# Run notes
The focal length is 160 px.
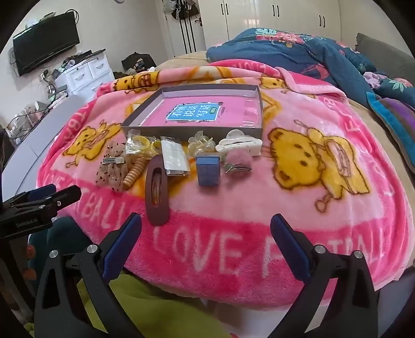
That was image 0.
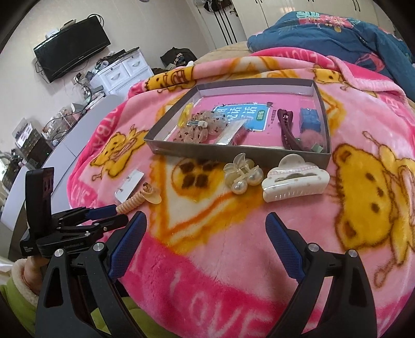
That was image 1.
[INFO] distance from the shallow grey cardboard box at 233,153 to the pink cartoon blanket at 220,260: 0.13 m
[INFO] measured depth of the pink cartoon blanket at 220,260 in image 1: 0.14 m
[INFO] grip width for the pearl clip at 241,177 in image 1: 0.04 m
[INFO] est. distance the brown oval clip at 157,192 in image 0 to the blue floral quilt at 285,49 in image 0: 0.69 m
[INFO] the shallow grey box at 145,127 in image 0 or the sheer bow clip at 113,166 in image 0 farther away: the shallow grey box
